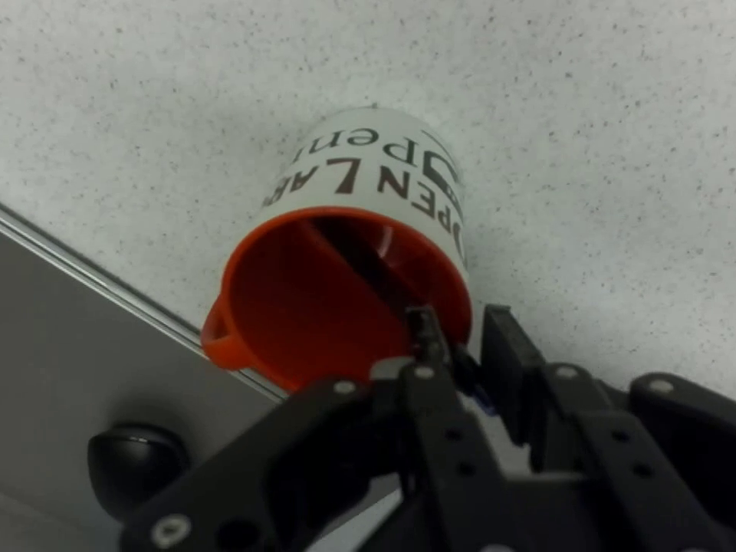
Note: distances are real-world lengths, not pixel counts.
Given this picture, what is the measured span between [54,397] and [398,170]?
11.31 inches

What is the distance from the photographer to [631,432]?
0.099 meters

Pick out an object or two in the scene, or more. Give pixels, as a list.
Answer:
- dark pen [368,260]

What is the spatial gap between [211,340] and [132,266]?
0.361 feet

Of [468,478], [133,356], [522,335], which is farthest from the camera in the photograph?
[133,356]

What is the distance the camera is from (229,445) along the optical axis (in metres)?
0.102

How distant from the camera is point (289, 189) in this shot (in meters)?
0.186

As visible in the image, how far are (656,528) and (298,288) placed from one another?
0.579 feet

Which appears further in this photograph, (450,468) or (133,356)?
(133,356)

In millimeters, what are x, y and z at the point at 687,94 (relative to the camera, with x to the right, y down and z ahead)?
(128, -73, 228)

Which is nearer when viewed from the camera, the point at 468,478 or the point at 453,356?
the point at 468,478

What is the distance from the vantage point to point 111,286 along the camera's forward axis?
0.308 metres

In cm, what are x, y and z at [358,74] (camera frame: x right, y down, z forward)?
(-0.4, -8.5, 23.8)

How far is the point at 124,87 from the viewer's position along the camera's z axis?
0.829 ft

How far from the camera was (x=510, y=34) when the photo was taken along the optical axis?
0.223 meters

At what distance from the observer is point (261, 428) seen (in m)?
0.106

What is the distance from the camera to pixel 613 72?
227 mm

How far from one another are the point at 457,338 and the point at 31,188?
239 millimetres
